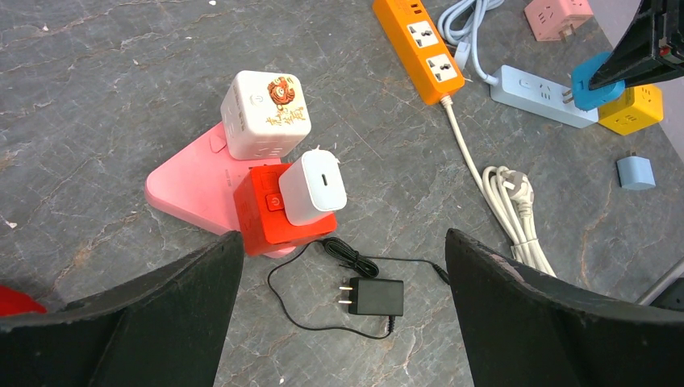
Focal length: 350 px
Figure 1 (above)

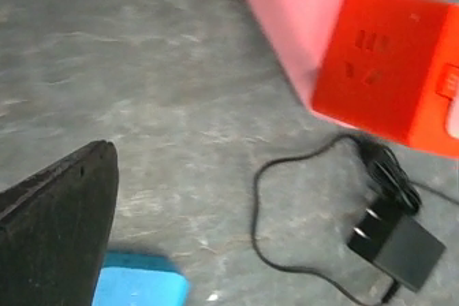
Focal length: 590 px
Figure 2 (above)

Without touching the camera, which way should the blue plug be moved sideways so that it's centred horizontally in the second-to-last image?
left
